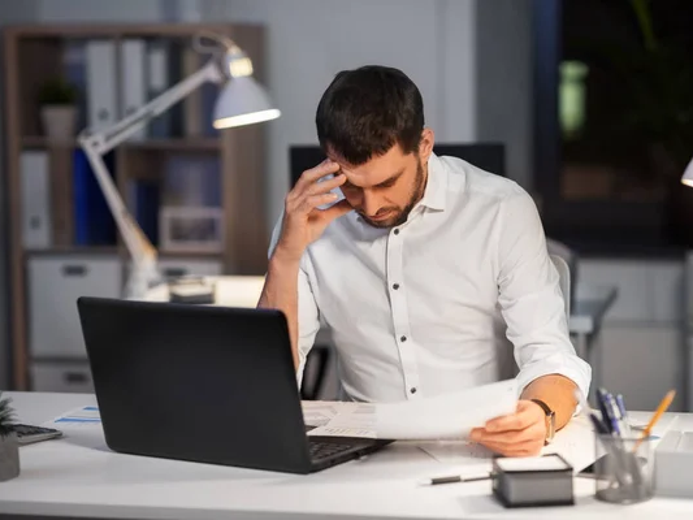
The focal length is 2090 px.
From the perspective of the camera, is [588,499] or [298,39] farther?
[298,39]

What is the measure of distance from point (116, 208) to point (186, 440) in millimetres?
3693

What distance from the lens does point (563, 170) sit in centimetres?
882

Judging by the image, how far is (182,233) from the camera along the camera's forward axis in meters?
7.64

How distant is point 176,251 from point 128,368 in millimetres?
4429

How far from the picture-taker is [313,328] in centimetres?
399

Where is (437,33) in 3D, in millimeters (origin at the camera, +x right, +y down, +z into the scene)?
(331, -826, 7617)

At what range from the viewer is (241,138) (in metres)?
7.51

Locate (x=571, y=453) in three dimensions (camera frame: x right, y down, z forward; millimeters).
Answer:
(342, 293, 3179)

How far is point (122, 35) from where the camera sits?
7.53m

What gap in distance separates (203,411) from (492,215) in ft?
3.23

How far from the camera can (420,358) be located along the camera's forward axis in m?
3.95

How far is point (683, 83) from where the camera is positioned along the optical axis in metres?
7.95

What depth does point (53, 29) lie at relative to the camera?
7.48m

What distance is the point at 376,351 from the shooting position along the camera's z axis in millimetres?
3950

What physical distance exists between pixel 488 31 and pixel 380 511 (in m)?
5.35

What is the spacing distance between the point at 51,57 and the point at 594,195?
2438 mm

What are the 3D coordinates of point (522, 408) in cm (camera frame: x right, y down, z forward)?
(26, 22, 309)

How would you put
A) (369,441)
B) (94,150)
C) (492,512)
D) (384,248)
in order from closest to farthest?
(492,512) → (369,441) → (384,248) → (94,150)

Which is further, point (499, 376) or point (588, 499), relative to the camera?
point (499, 376)

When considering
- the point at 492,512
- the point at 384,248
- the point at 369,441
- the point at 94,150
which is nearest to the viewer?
the point at 492,512

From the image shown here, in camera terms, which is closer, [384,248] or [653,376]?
[384,248]

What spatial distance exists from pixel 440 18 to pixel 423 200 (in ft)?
12.5
